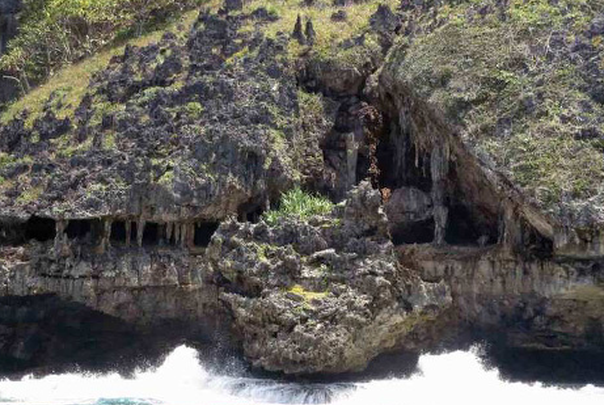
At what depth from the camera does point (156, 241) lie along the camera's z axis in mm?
35485

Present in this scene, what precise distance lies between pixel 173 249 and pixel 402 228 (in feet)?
26.7

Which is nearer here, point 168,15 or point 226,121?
point 226,121

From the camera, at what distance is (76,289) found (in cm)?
3523

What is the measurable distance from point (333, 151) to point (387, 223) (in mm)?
5702

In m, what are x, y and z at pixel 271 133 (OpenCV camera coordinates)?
(-1.05, -2.42, 35.34)

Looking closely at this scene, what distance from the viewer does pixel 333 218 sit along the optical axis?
32.9 meters

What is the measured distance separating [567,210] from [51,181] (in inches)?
703

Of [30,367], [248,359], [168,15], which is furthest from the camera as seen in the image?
[168,15]

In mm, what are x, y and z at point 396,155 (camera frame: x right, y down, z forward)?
(3447, -1722, 36880)

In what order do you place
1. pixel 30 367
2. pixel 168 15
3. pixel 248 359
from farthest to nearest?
pixel 168 15 > pixel 30 367 > pixel 248 359

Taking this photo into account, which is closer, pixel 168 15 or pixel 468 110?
pixel 468 110

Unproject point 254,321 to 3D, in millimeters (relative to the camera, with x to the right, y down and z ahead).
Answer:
(-1476, 3734, 31621)

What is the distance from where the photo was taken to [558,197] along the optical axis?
98.0ft

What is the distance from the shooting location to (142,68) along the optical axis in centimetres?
3944

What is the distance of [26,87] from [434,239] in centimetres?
2096

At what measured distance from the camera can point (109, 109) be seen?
38124 millimetres

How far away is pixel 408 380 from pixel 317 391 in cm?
405

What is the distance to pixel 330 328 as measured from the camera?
30.9 metres

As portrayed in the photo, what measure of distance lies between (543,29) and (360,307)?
1142 centimetres

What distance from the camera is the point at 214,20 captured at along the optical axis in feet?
130

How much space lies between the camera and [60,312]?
120 ft
